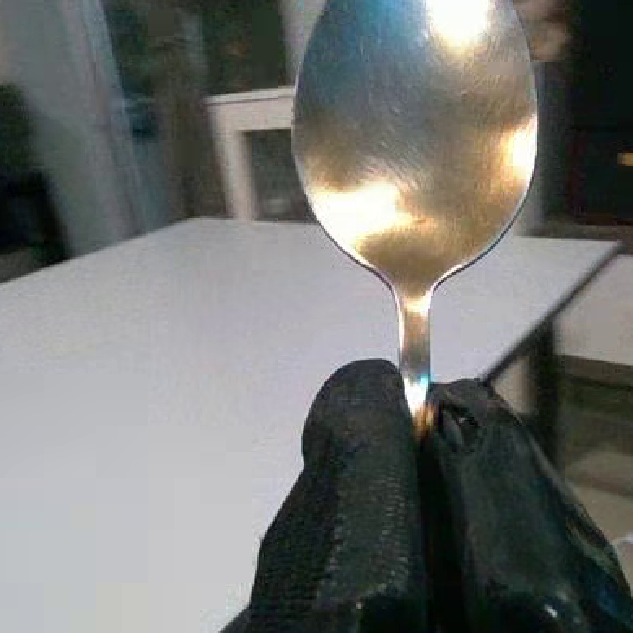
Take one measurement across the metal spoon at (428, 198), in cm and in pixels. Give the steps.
True span ≈ 3.7 cm
Endpoints: (306, 198), (526, 198)
Span in the image = 526 - 306 = 220 px
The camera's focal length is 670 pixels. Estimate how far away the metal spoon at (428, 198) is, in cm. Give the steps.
Depth = focal length * true span / span in the image = 670 * 3.7 / 220 = 11.3 cm
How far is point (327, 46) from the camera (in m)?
0.108
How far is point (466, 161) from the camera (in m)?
0.110
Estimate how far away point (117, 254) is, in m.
0.930
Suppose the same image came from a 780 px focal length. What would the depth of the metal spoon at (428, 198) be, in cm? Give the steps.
Depth = focal length * true span / span in the image = 780 * 3.7 / 220 = 13.1 cm
